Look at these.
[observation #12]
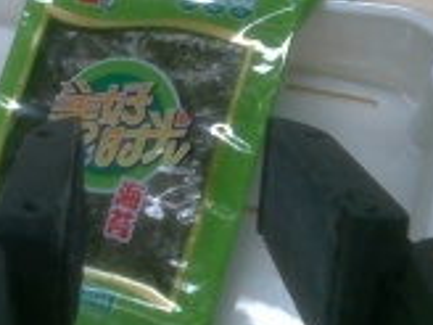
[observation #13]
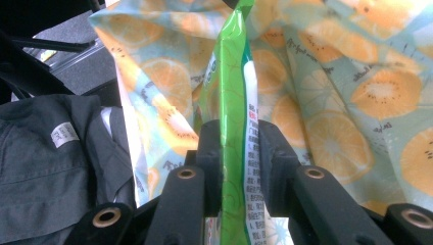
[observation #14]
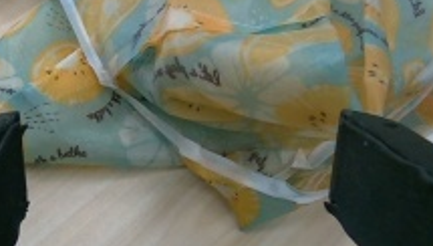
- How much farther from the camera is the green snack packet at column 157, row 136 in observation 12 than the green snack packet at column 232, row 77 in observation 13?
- 0.11 metres
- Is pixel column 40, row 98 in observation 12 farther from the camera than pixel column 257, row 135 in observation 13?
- yes
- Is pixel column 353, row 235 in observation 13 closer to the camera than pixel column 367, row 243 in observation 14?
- yes
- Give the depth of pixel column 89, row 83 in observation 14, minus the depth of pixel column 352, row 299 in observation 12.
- 0.13 metres
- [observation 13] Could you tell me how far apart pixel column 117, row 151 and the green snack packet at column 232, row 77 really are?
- around 0.25 metres
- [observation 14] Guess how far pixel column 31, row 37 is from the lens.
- around 0.22 metres
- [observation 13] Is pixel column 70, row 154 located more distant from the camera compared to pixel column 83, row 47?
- no
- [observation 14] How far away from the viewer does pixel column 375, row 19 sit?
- around 0.19 metres
